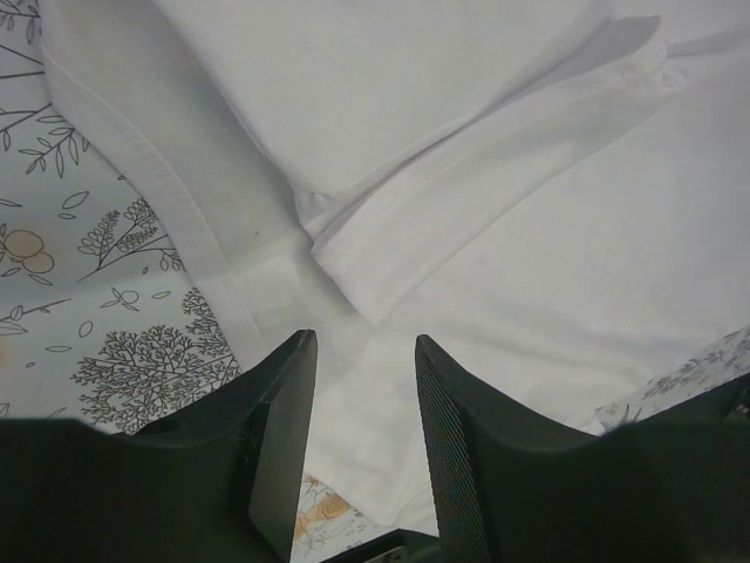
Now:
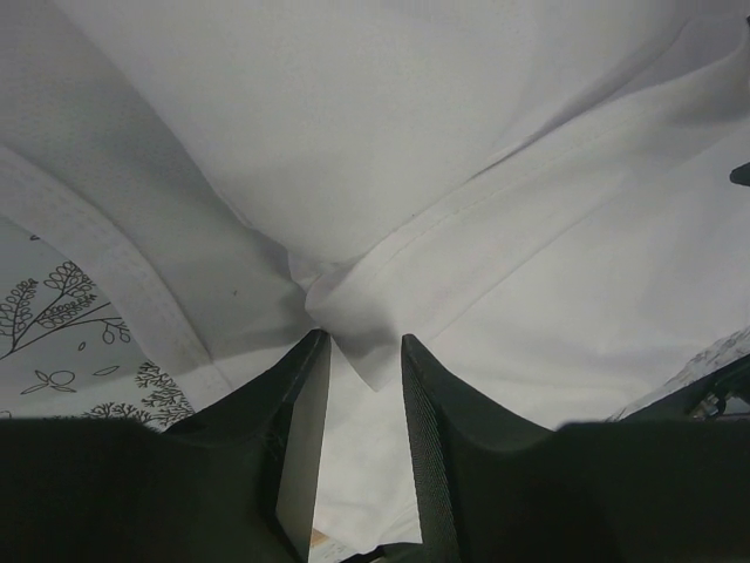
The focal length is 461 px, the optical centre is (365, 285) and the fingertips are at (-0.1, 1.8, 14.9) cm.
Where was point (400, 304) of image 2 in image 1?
[389, 254]
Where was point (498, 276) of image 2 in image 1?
[469, 229]
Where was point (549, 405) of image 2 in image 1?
[554, 386]
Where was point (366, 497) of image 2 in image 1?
[379, 461]
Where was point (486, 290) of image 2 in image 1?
[461, 242]
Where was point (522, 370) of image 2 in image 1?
[512, 333]
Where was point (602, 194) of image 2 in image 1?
[554, 163]
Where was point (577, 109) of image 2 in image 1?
[515, 89]
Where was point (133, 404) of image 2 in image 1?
[179, 329]
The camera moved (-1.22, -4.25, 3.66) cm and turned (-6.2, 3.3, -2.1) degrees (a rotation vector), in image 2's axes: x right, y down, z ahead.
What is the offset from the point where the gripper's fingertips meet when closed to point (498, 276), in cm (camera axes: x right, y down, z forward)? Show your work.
Match in image 1: (469, 229)
Lens distortion: small
With the camera's turn undone = (469, 229) rotated by (6.2, -3.3, 2.1) degrees = (446, 182)
Shift in y = 182 - 276 = -94 px
Pixels from centre = 182 - 285 = -103 px
Depth = (focal length * move down - pixels from centre * move ahead) / shift = (461 * (-4.25) - (-103) * 3.66) / (-94) = (-1959.25 - (-376.98)) / (-94) = -1582.27 / (-94) = 16.8 cm
Right of the camera = (x - centre x) * depth / focal length = (498 - 365) * 16.8 / 461 = 4.8 cm
Down from the camera = (y - centre y) * depth / focal length = (276 - 285) * 16.8 / 461 = -0.3 cm
From the fingertips = (right, down, depth) - fingertips = (4.8, -0.3, 16.8) - (-0.1, 1.8, 14.9) = (4.9, -2.1, 1.9) cm
Would the fingertips close on that exact spot? no
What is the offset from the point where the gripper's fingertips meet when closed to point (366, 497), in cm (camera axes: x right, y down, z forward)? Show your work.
Match in image 1: (379, 461)
Lens distortion: small
With the camera's turn undone = (379, 461) rotated by (6.2, -3.3, 2.1) degrees = (347, 406)
Shift in y = 406 - 497 = -91 px
Pixels from centre = 406 - 285 = 121 px
Depth = (focal length * move down - pixels from centre * move ahead) / shift = (461 * (-4.25) - 121 * 3.66) / (-91) = (-1959.25 - 442.86) / (-91) = -2402.11 / (-91) = 26.4 cm
Right of the camera = (x - centre x) * depth / focal length = (366 - 365) * 26.4 / 461 = 0.1 cm
Down from the camera = (y - centre y) * depth / focal length = (497 - 285) * 26.4 / 461 = 12.1 cm
From the fingertips = (right, down, depth) - fingertips = (0.1, 12.1, 26.4) - (-0.1, 1.8, 14.9) = (0.2, 10.3, 11.5) cm
Would the fingertips close on that exact spot? no
